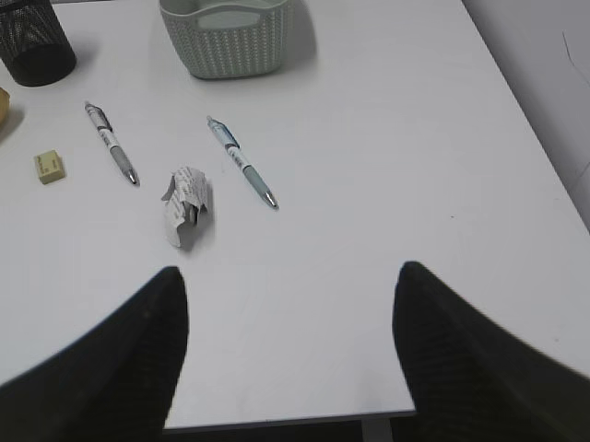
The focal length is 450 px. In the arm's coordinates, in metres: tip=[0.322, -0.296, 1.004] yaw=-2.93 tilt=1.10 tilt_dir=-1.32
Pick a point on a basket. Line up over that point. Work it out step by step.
Basket: pixel (226, 39)
Where the gripper would land: below the picture
Offset right in the picture ≈ -0.074 m
Offset up in the picture ≈ 0.387 m
Picture right, in the arm's axes = (cos(yaw), sin(yaw)) = (cos(-2.93), sin(-2.93)) = (-0.978, -0.210)
Picture up, in the arm's axes = (-sin(yaw), cos(yaw)) = (0.210, -0.978)
Move = offset right * picture right + offset up * picture up = -0.074 * (-0.978, -0.210) + 0.387 * (0.210, -0.978) = (0.154, -0.363) m
New position = tip + move = (0.322, -0.296) + (0.154, -0.363) = (0.476, -0.659) m
Length of the move = sqrt(0.154^2 + (-0.363)^2) = 0.394 m
Already lined up (within 0.02 m)? 0.394 >= 0.02, so no
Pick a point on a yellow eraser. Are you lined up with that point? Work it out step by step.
Yellow eraser: pixel (50, 168)
Where the gripper would land: below the picture
Offset right in the picture ≈ -0.246 m
Offset up in the picture ≈ 0.254 m
Picture right, in the arm's axes = (cos(yaw), sin(yaw)) = (cos(-2.93), sin(-2.93)) = (-0.978, -0.210)
Picture up, in the arm's axes = (-sin(yaw), cos(yaw)) = (0.210, -0.978)
Move = offset right * picture right + offset up * picture up = -0.246 * (-0.978, -0.210) + 0.254 * (0.210, -0.978) = (0.294, -0.197) m
New position = tip + move = (0.322, -0.296) + (0.294, -0.197) = (0.616, -0.493) m
Length of the move = sqrt(0.294^2 + (-0.197)^2) = 0.354 m
Lined up (within 0.02 m)? 0.354 >= 0.02, so no
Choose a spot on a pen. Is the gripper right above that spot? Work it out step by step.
Pen: pixel (219, 129)
Where the gripper would land: below the picture
Offset right in the picture ≈ -0.085 m
Offset up in the picture ≈ 0.307 m
Picture right, in the arm's axes = (cos(yaw), sin(yaw)) = (cos(-2.93), sin(-2.93)) = (-0.978, -0.210)
Picture up, in the arm's axes = (-sin(yaw), cos(yaw)) = (0.210, -0.978)
Move = offset right * picture right + offset up * picture up = -0.085 * (-0.978, -0.210) + 0.307 * (0.210, -0.978) = (0.148, -0.282) m
New position = tip + move = (0.322, -0.296) + (0.148, -0.282) = (0.470, -0.578) m
Length of the move = sqrt(0.148^2 + (-0.282)^2) = 0.318 m
Lined up (within 0.02 m)? 0.318 >= 0.02, so no
